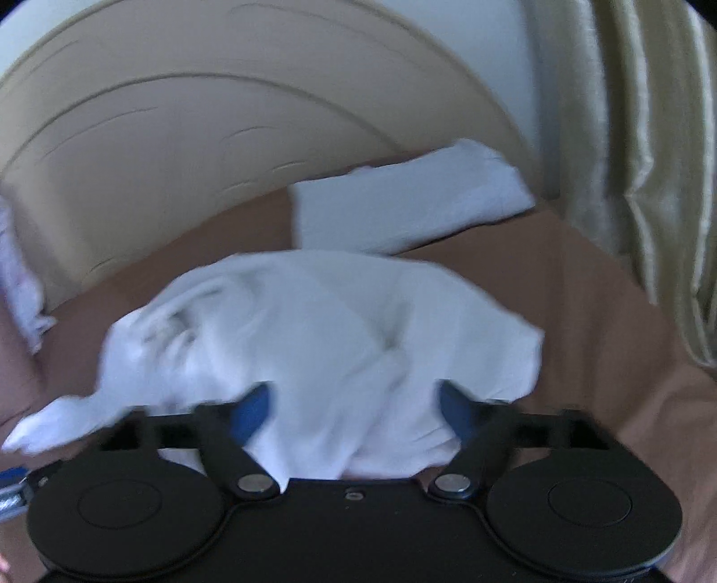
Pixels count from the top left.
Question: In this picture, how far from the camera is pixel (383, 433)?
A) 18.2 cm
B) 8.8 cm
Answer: A

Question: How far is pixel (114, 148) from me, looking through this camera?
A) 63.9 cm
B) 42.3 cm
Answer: B

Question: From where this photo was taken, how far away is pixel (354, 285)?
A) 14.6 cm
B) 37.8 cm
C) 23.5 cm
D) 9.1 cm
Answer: C

